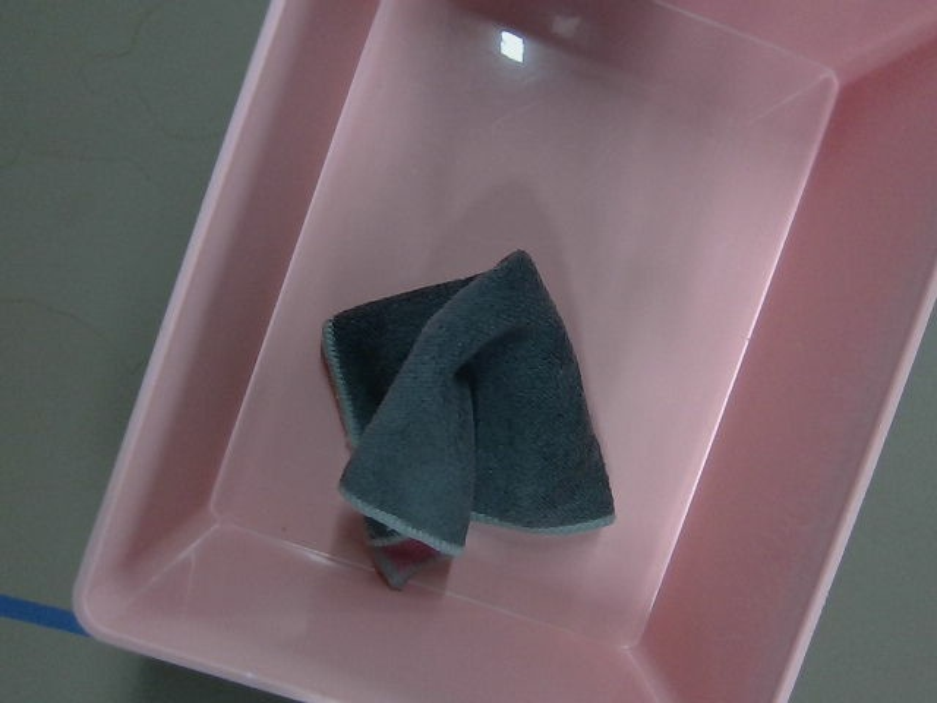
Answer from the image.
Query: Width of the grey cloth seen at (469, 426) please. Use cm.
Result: 10.1 centimeters
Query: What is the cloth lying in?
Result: A pink plastic tub.
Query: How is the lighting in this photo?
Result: It is rather dim, with a small bright reflection near the top.
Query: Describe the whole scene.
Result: A pink plastic tub sits on a greyish surface, seen from above. Inside it is a crumpled dark grey cloth with a lighter stitched edge and a bit of red showing underneath. A strip of blue is visible on the surface at the lower left.
